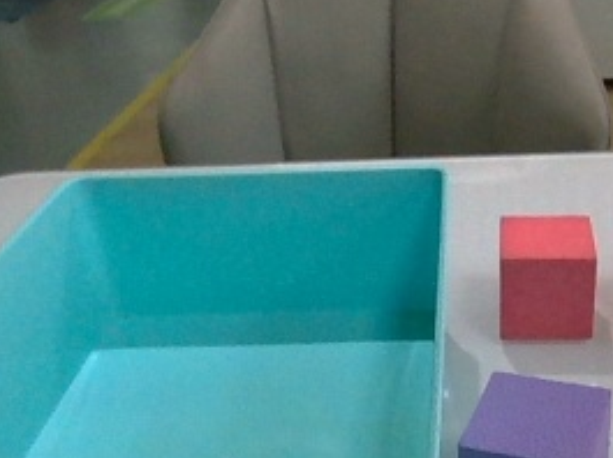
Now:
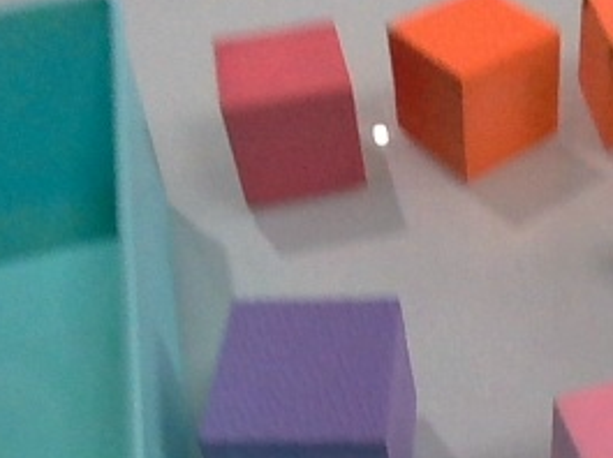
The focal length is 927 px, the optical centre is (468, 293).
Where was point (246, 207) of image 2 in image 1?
[499, 339]
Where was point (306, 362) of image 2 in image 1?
[539, 413]
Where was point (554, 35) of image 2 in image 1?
out of view
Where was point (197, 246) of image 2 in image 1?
[458, 358]
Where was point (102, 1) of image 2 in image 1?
[437, 171]
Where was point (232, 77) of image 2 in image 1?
[510, 240]
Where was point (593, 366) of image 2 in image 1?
out of view
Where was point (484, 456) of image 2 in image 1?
out of view
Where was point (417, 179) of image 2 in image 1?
out of view
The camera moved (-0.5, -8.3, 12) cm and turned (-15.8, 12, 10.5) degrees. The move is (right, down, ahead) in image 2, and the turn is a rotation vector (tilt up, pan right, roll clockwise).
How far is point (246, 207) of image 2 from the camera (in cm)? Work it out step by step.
In image 1: (499, 339)
Lens distortion: small
With the camera's turn undone = (499, 339) rotated by (15.8, -12, -10.5) degrees = (285, 91)
Disparity in y = 91 - 207 = -116 px
Pixels from centre = 91 - 293 = -202 px
Depth = (focal length * move down - pixels from centre * move ahead) / disparity = (927 * (-8.3) - (-202) * 12) / (-116) = (-7694.1 - (-2424)) / (-116) = -5270.1 / (-116) = 45.4 cm
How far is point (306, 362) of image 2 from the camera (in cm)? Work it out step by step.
In image 1: (539, 413)
Lens distortion: small
With the camera's turn undone = (539, 413) rotated by (15.8, -12, -10.5) degrees = (341, 159)
Disparity in y = 159 - 362 = -203 px
Pixels from centre = 159 - 293 = -134 px
Depth = (focal length * move down - pixels from centre * move ahead) / disparity = (927 * (-8.3) - (-134) * 12) / (-203) = (-7694.1 - (-1608)) / (-203) = -6086.1 / (-203) = 30.0 cm
